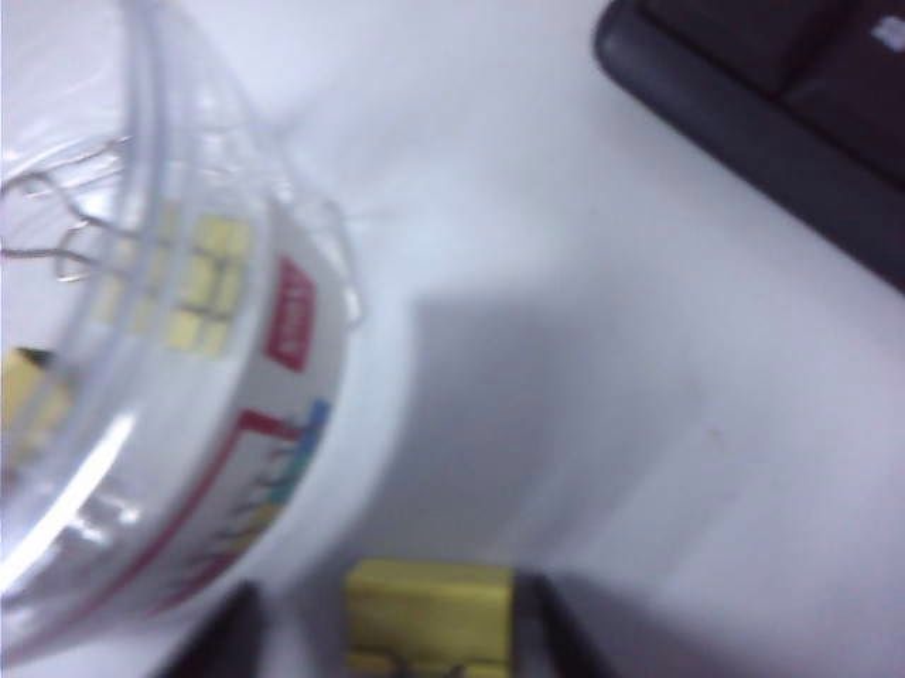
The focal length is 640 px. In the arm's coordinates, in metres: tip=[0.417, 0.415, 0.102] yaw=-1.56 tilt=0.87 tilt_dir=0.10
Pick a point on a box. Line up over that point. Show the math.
Box: pixel (156, 353)
Spot straight below the gripper: (406, 585)
Gap right in the image ≈ -0.016 m
Gap up in the image ≈ 0.022 m
Image right, in the arm's axes = (cos(yaw), sin(yaw)) = (cos(-1.56), sin(-1.56)) = (0.011, -1.000)
Image up, in the arm's axes = (-sin(yaw), cos(yaw)) = (1.000, 0.011)
Move = gap right · image right + gap up · image up = -0.016 · (0.011, -1.000) + 0.022 · (1.000, 0.011) = (0.022, 0.016) m
New position = tip + move = (0.417, 0.415) + (0.022, 0.016) = (0.439, 0.431) m
Distance to move = √(0.022² + 0.016²) = 0.027 m
Lined up to begin with (within 0.02 m)? 0.027 ≥ 0.02, so no
